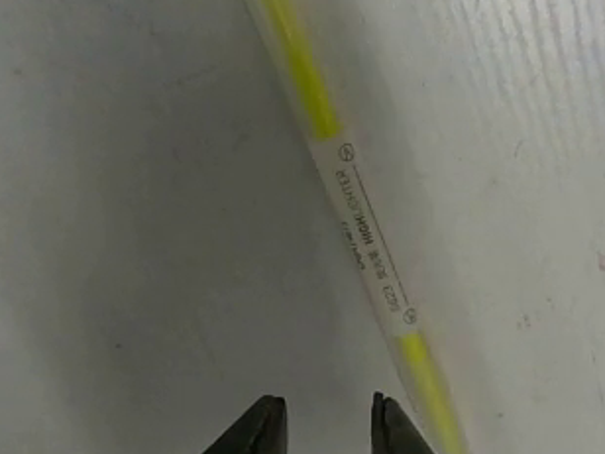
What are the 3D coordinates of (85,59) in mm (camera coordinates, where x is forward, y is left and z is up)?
(162, 43, 33)

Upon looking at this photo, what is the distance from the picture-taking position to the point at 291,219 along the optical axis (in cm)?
17.3

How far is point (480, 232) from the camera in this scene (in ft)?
0.562

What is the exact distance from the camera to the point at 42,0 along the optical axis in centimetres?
15.9

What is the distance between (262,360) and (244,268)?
25 millimetres

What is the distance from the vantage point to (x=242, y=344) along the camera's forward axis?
18.5 centimetres

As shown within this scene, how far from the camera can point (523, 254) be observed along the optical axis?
0.566 ft

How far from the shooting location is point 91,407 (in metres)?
0.194

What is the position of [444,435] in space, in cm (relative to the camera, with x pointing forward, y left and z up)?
(19.0, -3.6, -5.3)

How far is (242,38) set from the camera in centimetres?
15.9

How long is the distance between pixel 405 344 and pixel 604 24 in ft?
0.265

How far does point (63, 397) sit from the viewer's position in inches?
7.61

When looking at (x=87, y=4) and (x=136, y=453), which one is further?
(x=136, y=453)

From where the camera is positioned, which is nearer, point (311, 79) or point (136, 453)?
point (311, 79)

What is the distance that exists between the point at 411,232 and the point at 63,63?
3.14 inches

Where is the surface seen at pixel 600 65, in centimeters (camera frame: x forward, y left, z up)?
(15.7, -6.0, 3.2)

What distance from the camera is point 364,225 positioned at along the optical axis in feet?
0.561

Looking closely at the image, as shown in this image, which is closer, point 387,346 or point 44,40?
point 44,40

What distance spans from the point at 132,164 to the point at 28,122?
22 millimetres

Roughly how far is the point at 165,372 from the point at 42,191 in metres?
0.051

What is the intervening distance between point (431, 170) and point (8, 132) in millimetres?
89
